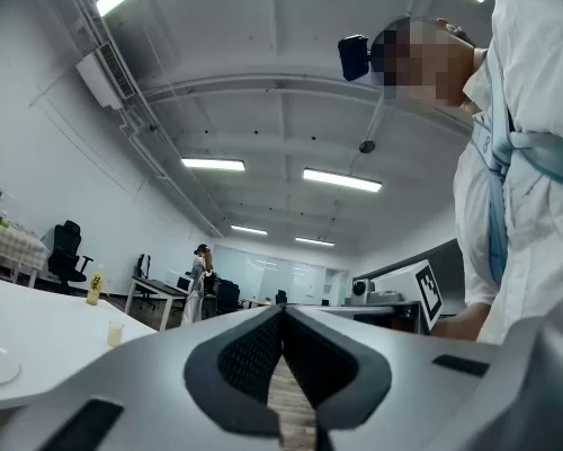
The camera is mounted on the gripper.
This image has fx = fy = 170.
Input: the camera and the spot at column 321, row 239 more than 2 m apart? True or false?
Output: true
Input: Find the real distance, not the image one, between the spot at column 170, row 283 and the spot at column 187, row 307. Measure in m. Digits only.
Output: 0.62
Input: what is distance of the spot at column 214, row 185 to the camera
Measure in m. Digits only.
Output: 4.73
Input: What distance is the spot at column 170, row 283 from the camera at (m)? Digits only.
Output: 2.30
